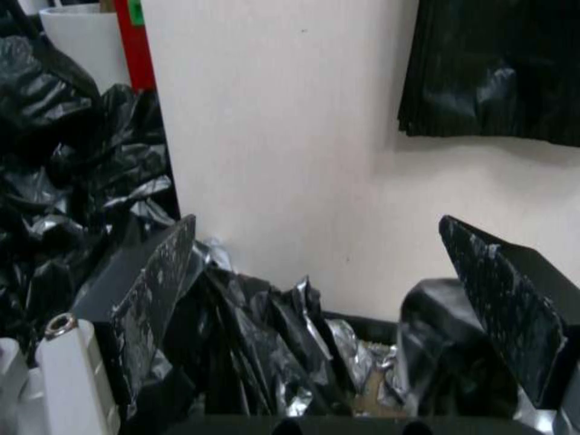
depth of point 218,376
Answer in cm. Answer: 42.8 cm.
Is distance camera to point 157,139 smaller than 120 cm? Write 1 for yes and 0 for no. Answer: 1
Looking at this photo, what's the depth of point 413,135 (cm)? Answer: 44.5 cm.
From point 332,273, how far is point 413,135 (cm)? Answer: 27.7 cm.
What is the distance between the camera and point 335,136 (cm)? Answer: 51.0 cm.
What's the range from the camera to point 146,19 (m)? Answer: 0.489 m.
